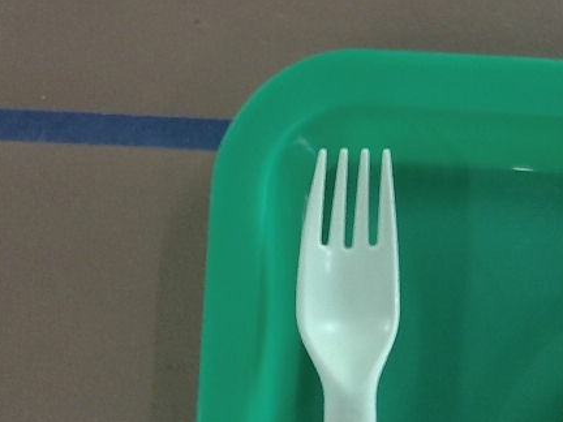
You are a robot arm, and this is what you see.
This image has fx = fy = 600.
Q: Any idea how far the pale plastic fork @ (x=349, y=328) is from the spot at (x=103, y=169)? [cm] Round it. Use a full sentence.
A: The 3D distance between the pale plastic fork @ (x=349, y=328) and the spot at (x=103, y=169) comes to 9 centimetres.
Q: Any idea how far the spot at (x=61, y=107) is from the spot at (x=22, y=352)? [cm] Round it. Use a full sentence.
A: The 3D distance between the spot at (x=61, y=107) and the spot at (x=22, y=352) comes to 8 centimetres.
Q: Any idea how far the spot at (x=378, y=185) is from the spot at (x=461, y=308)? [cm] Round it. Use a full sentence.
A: The 3D distance between the spot at (x=378, y=185) and the spot at (x=461, y=308) comes to 5 centimetres.
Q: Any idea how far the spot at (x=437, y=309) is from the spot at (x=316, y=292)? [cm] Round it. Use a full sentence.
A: The 3D distance between the spot at (x=437, y=309) and the spot at (x=316, y=292) comes to 4 centimetres.
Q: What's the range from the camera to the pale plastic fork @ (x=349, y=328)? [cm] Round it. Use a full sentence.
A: From where the picture was taken, the pale plastic fork @ (x=349, y=328) is about 15 centimetres away.
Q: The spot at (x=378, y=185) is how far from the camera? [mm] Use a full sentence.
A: In this image, the depth of the spot at (x=378, y=185) is roughly 171 millimetres.
